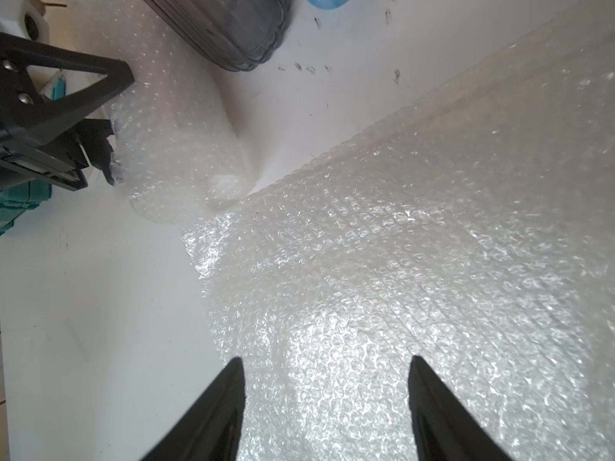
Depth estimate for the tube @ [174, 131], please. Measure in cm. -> Measured from the camera, the tube @ [174, 131] is 20.9 cm away.
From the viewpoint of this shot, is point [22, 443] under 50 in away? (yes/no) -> Yes
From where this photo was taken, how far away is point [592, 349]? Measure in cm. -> The estimated depth of point [592, 349] from the camera is 13.8 cm.
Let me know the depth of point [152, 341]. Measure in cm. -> The estimated depth of point [152, 341] from the camera is 32.3 cm.
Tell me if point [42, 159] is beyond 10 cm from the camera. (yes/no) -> Yes
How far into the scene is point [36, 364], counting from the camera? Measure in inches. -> Point [36, 364] sits 18.5 in from the camera.
